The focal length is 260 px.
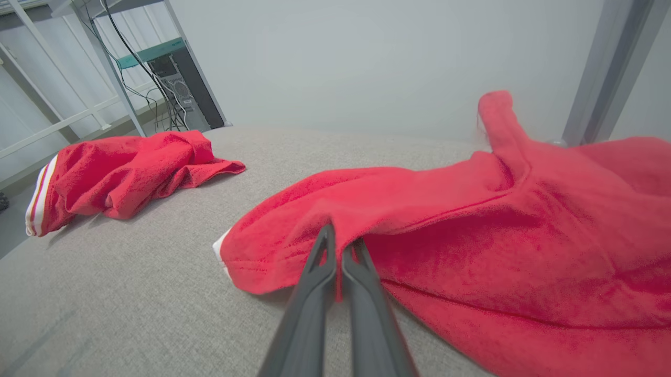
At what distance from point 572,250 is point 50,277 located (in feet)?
1.321

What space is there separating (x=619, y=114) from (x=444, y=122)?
0.897 feet

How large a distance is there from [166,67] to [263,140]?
1323mm

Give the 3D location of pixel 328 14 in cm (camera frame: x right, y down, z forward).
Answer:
(-0.9, -35.9, 52.9)

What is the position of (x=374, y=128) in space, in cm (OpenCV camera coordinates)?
(10.1, -14.8, 64.1)

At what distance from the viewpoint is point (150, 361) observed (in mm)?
153

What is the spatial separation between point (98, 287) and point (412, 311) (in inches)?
9.98

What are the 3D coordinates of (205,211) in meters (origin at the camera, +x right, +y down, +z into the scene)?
(-0.131, 0.024, 0.265)

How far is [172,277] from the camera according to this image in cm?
20.1

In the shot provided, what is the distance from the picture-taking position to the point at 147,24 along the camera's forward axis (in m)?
2.036

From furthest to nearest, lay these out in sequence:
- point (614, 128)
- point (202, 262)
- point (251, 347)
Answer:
point (614, 128), point (202, 262), point (251, 347)

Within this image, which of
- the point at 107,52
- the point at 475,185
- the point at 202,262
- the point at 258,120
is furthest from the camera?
the point at 107,52

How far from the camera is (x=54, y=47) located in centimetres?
167.3

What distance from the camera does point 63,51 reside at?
1705mm

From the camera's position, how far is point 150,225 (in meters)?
0.266

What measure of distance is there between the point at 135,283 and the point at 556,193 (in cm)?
28.1

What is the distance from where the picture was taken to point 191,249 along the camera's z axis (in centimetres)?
22.3

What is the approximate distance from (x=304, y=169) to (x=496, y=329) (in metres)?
0.231

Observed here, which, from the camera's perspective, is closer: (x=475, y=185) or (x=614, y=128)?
(x=475, y=185)

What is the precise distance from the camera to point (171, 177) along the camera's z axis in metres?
0.305

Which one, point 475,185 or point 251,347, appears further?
point 251,347

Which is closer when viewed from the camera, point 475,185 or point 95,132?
point 475,185

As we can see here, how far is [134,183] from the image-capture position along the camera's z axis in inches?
10.74
